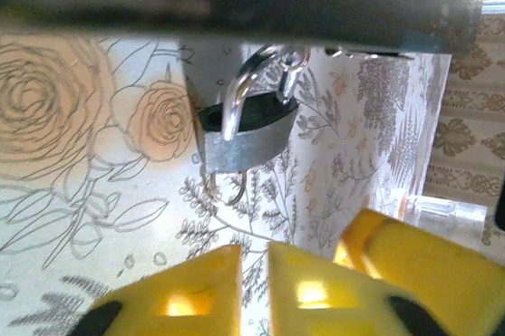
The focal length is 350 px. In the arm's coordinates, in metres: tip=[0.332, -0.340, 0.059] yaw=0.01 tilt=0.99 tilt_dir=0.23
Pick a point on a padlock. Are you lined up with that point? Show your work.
Padlock: pixel (247, 129)
Going straight down, the gripper lands at: (151, 218)
Error right in the image ≈ 0.018 m
Error up in the image ≈ 0.030 m
Image right, in the arm's axes = (cos(yaw), sin(yaw)) = (cos(0.01), sin(0.01)) = (1.000, 0.010)
Image up, in the arm's axes = (-sin(yaw), cos(yaw)) = (-0.010, 1.000)
Move = error right × image right + error up × image up = 0.018 × (1.000, 0.010) + 0.030 × (-0.010, 1.000) = (0.018, 0.030) m
Goal = tip + move = (0.332, -0.340) + (0.018, 0.030) = (0.350, -0.310) m
Distance to move = √(0.018² + 0.030²) = 0.035 m
Lined up (within 0.02 m)? 0.035 ≥ 0.02, so no
